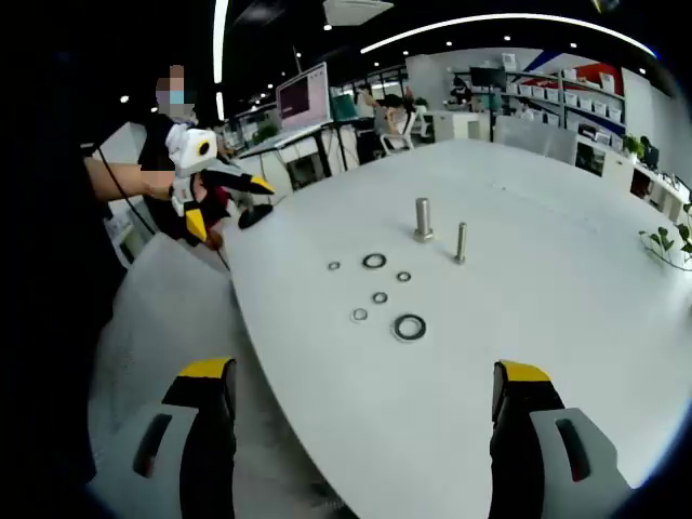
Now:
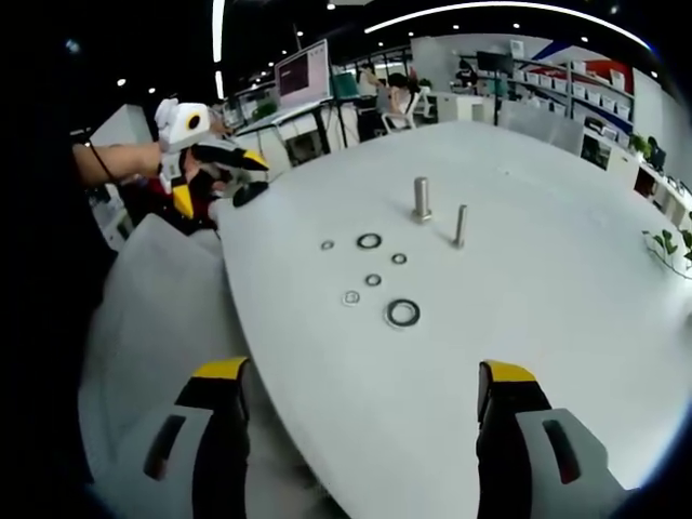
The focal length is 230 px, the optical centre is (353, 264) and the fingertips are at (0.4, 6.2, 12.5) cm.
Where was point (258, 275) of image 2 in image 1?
[267, 295]
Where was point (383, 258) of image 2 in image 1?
[388, 277]
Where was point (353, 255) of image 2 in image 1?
[359, 275]
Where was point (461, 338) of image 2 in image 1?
[466, 349]
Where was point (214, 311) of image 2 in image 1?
[224, 331]
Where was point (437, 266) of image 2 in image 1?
[441, 282]
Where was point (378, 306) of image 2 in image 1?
[386, 322]
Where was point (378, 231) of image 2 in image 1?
[383, 251]
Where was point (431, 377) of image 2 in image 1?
[439, 387]
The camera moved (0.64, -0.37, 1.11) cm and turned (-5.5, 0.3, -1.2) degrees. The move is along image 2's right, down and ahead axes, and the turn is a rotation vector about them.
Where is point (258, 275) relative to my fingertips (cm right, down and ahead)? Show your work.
In image 1: (267, 295)
Lens distortion: small
Corrected for the turn = (267, 295) rotated by (5.5, -0.3, 1.2) degrees = (266, 271)
Shift in x = 266 - 258 = 8 px, too small to triangulate
Depth by eye ≈ 30.7 cm
Right of the camera ≈ -13.4 cm
Down from the camera ≈ 1.5 cm
From the fingertips = (right, down, depth) - fingertips = (-13.4, 1.5, 30.7) - (0.4, 6.2, 12.5) = (-13.8, -4.7, 18.2) cm
Would the fingertips close on that exact spot? no
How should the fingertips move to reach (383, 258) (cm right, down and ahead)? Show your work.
In image 1: (388, 277)
Lens distortion: small
Corrected for the turn = (388, 277) rotated by (5.5, -0.3, 1.2) degrees = (387, 256)
Shift in x = 387 - 383 = 4 px, too small to triangulate
Depth by eye ≈ 28.5 cm
Right of the camera = (x - centre x) × depth / focal length = (383 - 353) × 28.5 / 230 = 3.7 cm
Down from the camera = (y - centre y) × depth / focal length = (258 - 264) × 28.5 / 230 = -0.7 cm
From the fingertips = (right, down, depth) - fingertips = (3.7, -0.7, 28.5) - (0.4, 6.2, 12.5) = (3.3, -6.9, 16.0) cm
Would the fingertips close on that exact spot? no
